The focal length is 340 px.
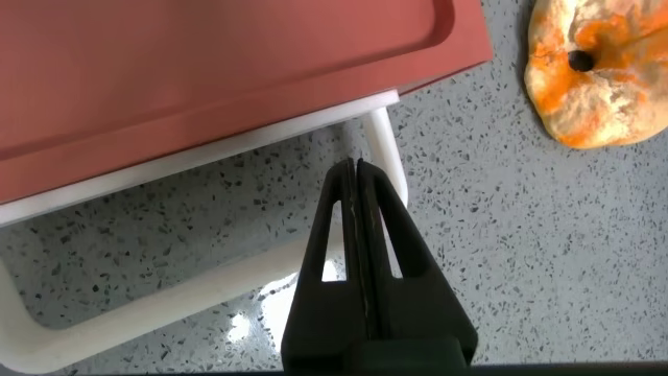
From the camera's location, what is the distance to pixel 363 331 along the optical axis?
0.212 ft

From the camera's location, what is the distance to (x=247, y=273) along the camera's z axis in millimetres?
124

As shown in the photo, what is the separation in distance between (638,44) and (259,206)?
219mm

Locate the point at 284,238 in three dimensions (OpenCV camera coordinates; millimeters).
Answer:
(-21, 26, 167)

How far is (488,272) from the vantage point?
20.3 centimetres

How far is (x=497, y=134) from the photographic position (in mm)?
200

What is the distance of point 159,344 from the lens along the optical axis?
0.153m

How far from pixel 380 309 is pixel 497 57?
0.187 metres

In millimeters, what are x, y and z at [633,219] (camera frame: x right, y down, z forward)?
(216, 23, 236)

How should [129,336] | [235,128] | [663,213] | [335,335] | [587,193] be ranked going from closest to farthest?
[335,335], [235,128], [129,336], [587,193], [663,213]

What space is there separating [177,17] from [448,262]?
0.580 ft

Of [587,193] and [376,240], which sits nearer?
[376,240]

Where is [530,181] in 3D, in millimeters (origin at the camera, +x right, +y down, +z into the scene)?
(127, -4, 209)

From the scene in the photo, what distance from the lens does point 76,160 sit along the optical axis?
0.075 metres

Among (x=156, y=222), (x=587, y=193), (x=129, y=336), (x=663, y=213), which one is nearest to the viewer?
(x=129, y=336)

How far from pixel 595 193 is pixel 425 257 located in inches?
8.46

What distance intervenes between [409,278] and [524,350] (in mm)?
196

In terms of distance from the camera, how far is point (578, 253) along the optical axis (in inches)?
8.80

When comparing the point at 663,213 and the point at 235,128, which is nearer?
the point at 235,128

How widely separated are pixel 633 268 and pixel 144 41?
1.051 feet

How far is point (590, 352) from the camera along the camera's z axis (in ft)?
0.757

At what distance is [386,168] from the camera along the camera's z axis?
0.438 feet

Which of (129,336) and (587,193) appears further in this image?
(587,193)
